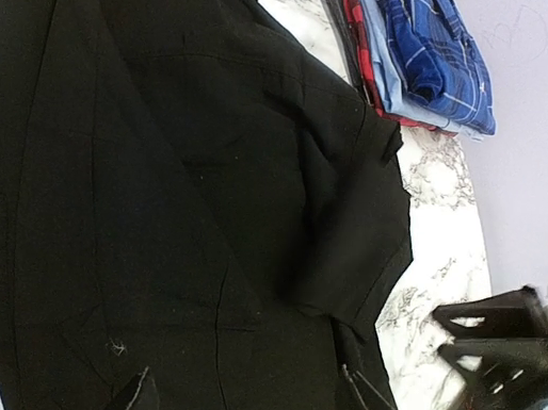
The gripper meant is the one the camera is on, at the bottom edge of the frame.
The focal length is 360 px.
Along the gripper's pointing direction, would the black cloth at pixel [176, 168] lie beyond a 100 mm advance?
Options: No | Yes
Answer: Yes
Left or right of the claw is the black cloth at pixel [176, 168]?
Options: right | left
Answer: left
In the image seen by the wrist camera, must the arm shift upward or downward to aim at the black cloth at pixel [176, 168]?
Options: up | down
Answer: up
